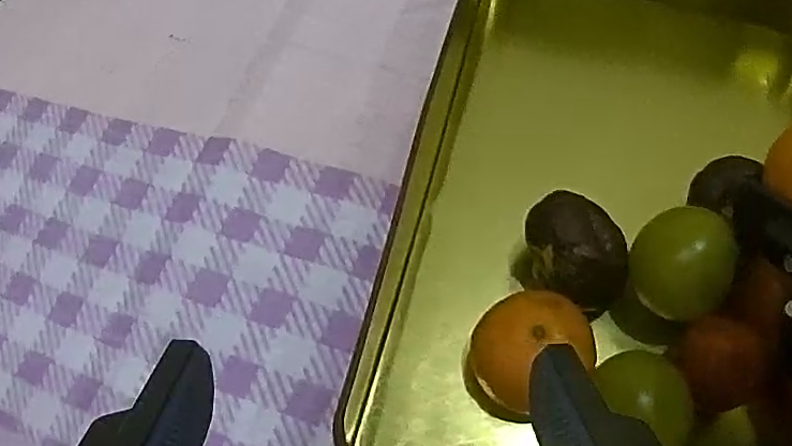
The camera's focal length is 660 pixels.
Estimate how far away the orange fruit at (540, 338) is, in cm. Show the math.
Physical span: about 3.6 cm
Endpoints: (478, 385), (579, 309)
Span in the image = sqrt((579 - 478)^2 + (385 - 309)^2) = 126 px
Distance = focal length * physical span / span in the image = 660 * 3.6 / 126 = 18.9 cm
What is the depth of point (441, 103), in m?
0.210
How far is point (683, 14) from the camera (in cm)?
27.4
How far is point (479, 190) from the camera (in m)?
0.235
